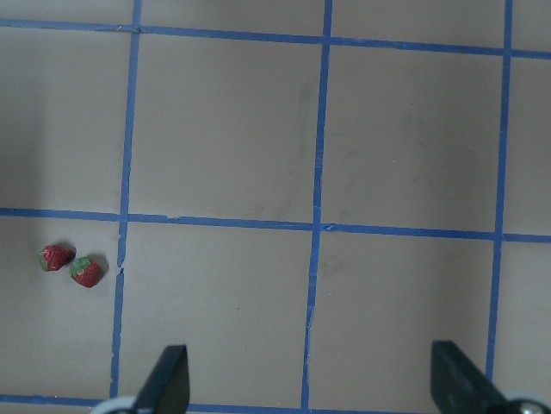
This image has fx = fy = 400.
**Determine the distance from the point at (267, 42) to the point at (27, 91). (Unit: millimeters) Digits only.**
310

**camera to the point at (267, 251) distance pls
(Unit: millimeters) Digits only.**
507

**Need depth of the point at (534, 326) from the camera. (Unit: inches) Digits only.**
20.3

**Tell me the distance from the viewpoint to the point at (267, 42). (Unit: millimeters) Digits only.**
511

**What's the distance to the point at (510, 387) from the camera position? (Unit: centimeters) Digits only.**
51.3

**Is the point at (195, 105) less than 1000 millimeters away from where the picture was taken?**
Yep

